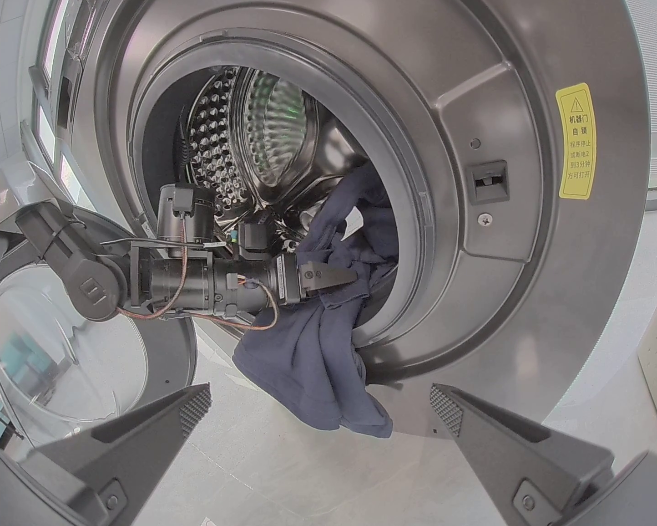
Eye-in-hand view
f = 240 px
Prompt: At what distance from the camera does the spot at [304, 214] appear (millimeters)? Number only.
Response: 545

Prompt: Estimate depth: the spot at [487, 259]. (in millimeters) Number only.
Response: 131

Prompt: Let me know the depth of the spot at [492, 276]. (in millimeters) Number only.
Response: 136

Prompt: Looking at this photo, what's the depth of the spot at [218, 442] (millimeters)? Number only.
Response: 505

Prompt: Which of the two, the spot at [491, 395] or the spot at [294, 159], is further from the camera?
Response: spot at [294, 159]

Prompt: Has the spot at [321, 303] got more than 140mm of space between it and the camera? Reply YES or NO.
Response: YES.

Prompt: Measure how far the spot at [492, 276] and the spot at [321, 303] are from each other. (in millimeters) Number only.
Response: 171

